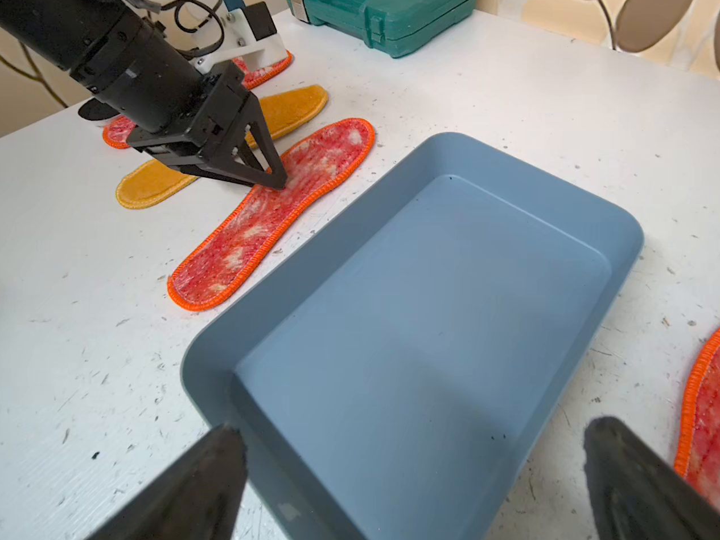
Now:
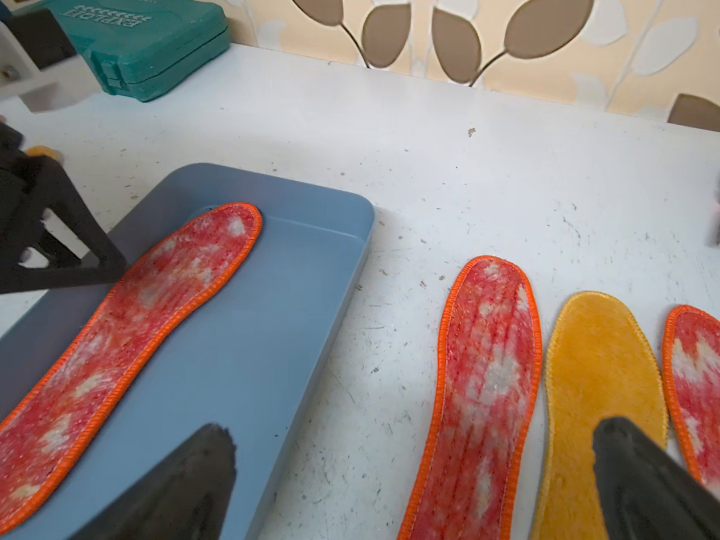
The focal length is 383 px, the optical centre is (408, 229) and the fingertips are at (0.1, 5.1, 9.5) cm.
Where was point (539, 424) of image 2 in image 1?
out of view
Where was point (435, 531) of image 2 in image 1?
out of view
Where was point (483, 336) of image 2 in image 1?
out of view
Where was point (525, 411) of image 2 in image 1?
out of view
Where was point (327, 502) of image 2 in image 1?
[531, 518]
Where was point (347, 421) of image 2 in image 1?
[560, 442]
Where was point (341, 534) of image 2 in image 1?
out of view
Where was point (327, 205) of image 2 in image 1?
[576, 207]
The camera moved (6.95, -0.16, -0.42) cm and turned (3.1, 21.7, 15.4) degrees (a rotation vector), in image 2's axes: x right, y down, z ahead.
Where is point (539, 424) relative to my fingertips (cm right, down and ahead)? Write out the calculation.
In image 1: out of view, so can't triangulate
Depth ≈ 25.1 cm
Right of the camera ≈ 8.6 cm
Down from the camera ≈ 12.0 cm
From the fingertips = (right, down, depth) - fingertips = (8.6, 12.0, 25.1) - (0.1, 5.1, 9.5) = (8.5, 6.9, 15.6) cm
Between the fingers? no
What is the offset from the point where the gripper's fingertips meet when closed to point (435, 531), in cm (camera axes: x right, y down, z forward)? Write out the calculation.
In image 1: out of view, so can't triangulate
Depth ≈ 20.5 cm
Right of the camera ≈ 1.4 cm
Down from the camera ≈ 15.1 cm
From the fingertips = (right, down, depth) - fingertips = (1.4, 15.1, 20.5) - (0.1, 5.1, 9.5) = (1.3, 10.0, 11.0) cm
Between the fingers? no
